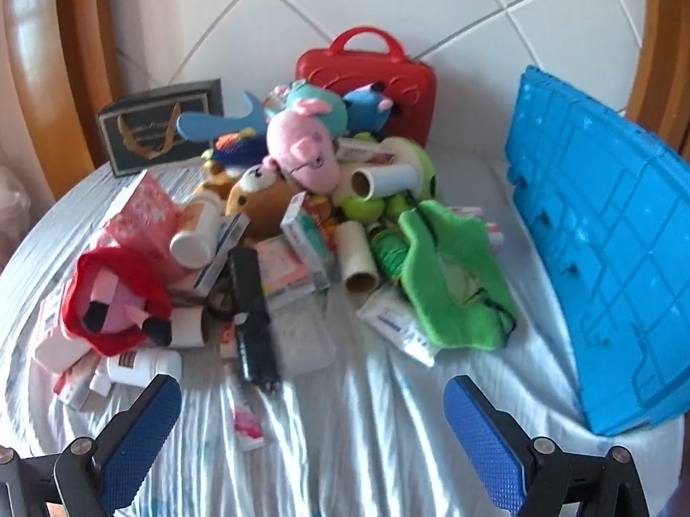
the red case compared to the black umbrella, nearer - the black umbrella
the black umbrella width (real) - 1.4 in
the red case at (371, 76) → the black umbrella at (255, 317) length - 20.1 in
